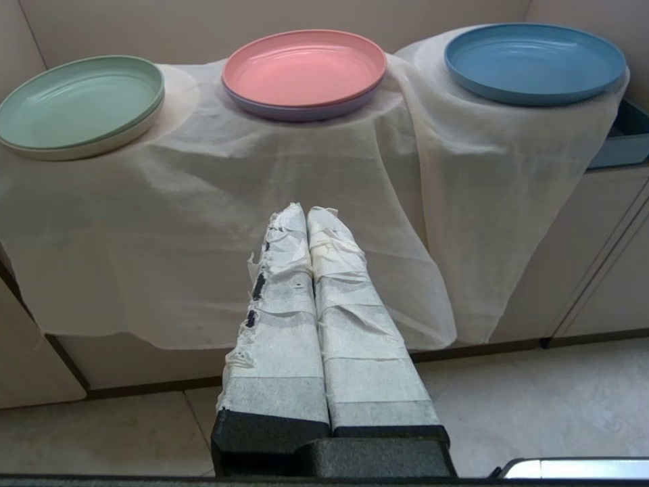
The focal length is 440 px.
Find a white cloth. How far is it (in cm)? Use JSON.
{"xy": [128, 227], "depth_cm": 46.8}
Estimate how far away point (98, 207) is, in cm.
46.7
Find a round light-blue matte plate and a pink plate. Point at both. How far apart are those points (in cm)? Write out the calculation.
Round light-blue matte plate: at (528, 65), depth: about 55.4 cm
Pink plate: at (303, 68), depth: about 56.2 cm
Offset in the image plane: about 28.6 cm
Depth offset = 56.2 - 55.4 = 0.8 cm
Distance = sqrt(offset in the image plane^2 + depth offset^2) = sqrt(28.6^2 + 0.8^2) = 28.6 cm
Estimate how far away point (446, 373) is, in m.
0.787
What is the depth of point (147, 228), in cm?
46.8
